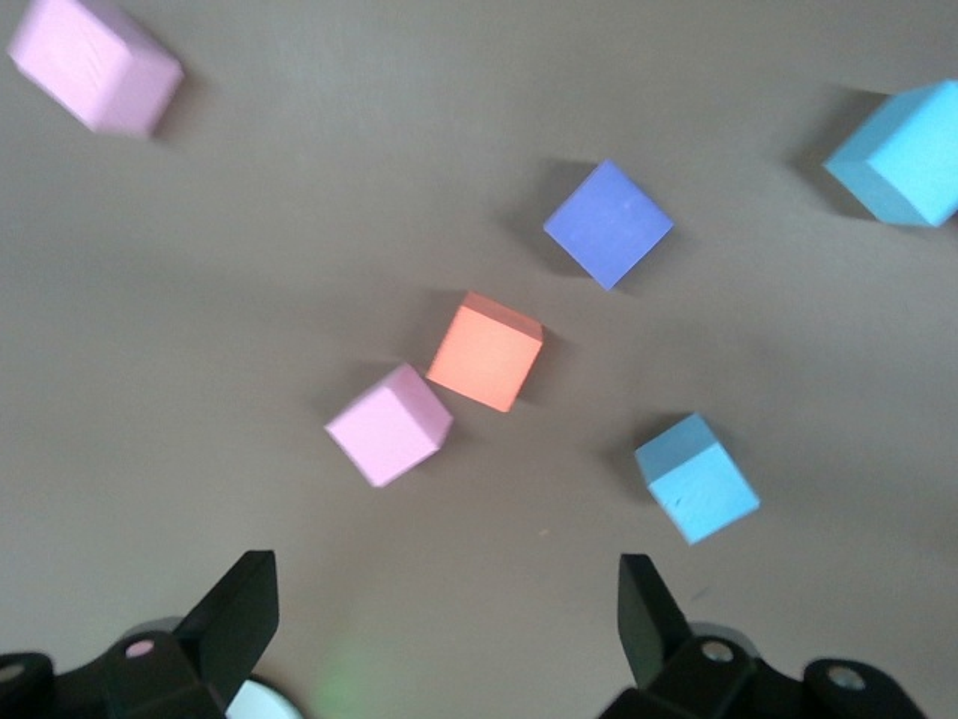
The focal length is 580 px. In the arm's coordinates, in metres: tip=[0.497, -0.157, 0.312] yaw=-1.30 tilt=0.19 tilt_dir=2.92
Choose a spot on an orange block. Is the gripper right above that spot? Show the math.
Orange block: at (487, 352)
Going straight down, the gripper lands at: (501, 362)
Gap right in the image ≈ -0.010 m
Gap up in the image ≈ 0.007 m
Image right, in the arm's axes = (cos(yaw), sin(yaw)) = (cos(-1.30), sin(-1.30)) = (0.267, -0.964)
Image up, in the arm's axes = (-sin(yaw), cos(yaw)) = (0.964, 0.267)
Move = gap right * image right + gap up * image up = -0.010 * (0.267, -0.964) + 0.007 * (0.964, 0.267) = (0.004, 0.012) m
Goal = tip + move = (0.497, -0.157) + (0.004, 0.012) = (0.501, -0.145) m
Distance to move = sqrt(0.004^2 + 0.012^2) = 0.013 m
Lined up (within 0.02 m)? 0.013 < 0.02, so yes
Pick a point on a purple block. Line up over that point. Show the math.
Purple block: at (394, 426)
Going straight down, the gripper lands at: (501, 362)
Gap right in the image ≈ -0.079 m
Gap up in the image ≈ -0.049 m
Image right, in the arm's axes = (cos(yaw), sin(yaw)) = (cos(-1.30), sin(-1.30)) = (0.267, -0.964)
Image up, in the arm's axes = (-sin(yaw), cos(yaw)) = (0.964, 0.267)
Move = gap right * image right + gap up * image up = -0.079 * (0.267, -0.964) + (-0.049) * (0.964, 0.267) = (-0.068, 0.063) m
Goal = tip + move = (0.497, -0.157) + (-0.068, 0.063) = (0.429, -0.094) m
Distance to move = sqrt((-0.068)^2 + 0.063^2) = 0.093 m
Lined up to begin with (within 0.02 m)? 0.093 >= 0.02, so no
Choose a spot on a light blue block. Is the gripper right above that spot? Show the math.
Light blue block: at (693, 478)
Going straight down, the gripper lands at: (501, 362)
Gap right in the image ≈ 0.139 m
Gap up in the image ≈ -0.086 m
Image right, in the arm's axes = (cos(yaw), sin(yaw)) = (cos(-1.30), sin(-1.30)) = (0.267, -0.964)
Image up, in the arm's axes = (-sin(yaw), cos(yaw)) = (0.964, 0.267)
Move = gap right * image right + gap up * image up = 0.139 * (0.267, -0.964) + (-0.086) * (0.964, 0.267) = (-0.046, -0.157) m
Goal = tip + move = (0.497, -0.157) + (-0.046, -0.157) = (0.451, -0.314) m
Distance to move = sqrt((-0.046)^2 + (-0.157)^2) = 0.164 m
Lined up (within 0.02 m)? 0.164 >= 0.02, so no
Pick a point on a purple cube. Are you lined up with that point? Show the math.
Purple cube: at (606, 225)
Going straight down, the gripper lands at: (501, 362)
Gap right in the image ≈ 0.070 m
Gap up in the image ≈ 0.093 m
Image right, in the arm's axes = (cos(yaw), sin(yaw)) = (cos(-1.30), sin(-1.30)) = (0.267, -0.964)
Image up, in the arm's axes = (-sin(yaw), cos(yaw)) = (0.964, 0.267)
Move = gap right * image right + gap up * image up = 0.070 * (0.267, -0.964) + 0.093 * (0.964, 0.267) = (0.108, -0.043) m
Goal = tip + move = (0.497, -0.157) + (0.108, -0.043) = (0.605, -0.200) m
Distance to move = sqrt(0.108^2 + (-0.043)^2) = 0.116 m
Lined up (within 0.02 m)? 0.116 >= 0.02, so no
